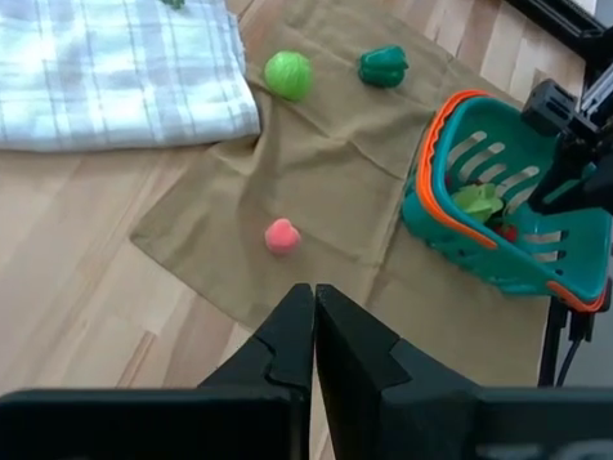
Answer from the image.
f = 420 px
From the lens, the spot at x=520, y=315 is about 19.9 in away.
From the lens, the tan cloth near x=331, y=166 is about 18.1 in away.
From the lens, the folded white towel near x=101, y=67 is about 14.7 in away.
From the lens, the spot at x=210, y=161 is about 15.7 in away.
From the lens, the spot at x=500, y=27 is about 25.9 in away.
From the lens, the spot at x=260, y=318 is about 15.1 in away.
